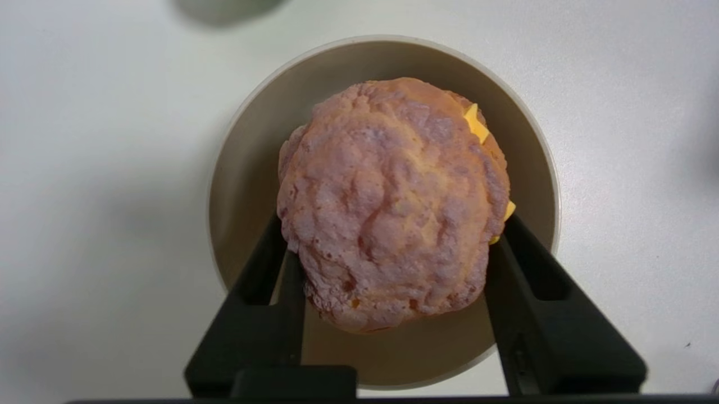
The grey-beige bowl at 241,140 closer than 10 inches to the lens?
Yep.
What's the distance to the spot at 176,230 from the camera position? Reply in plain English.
By my estimate, the spot at 176,230 is 8.0 inches from the camera.
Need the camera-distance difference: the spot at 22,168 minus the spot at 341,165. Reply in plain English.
Relative to the spot at 341,165, the spot at 22,168 is further back by 5.1 inches.
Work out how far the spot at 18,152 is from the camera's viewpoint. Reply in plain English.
The estimated depth of the spot at 18,152 from the camera is 8.3 inches.
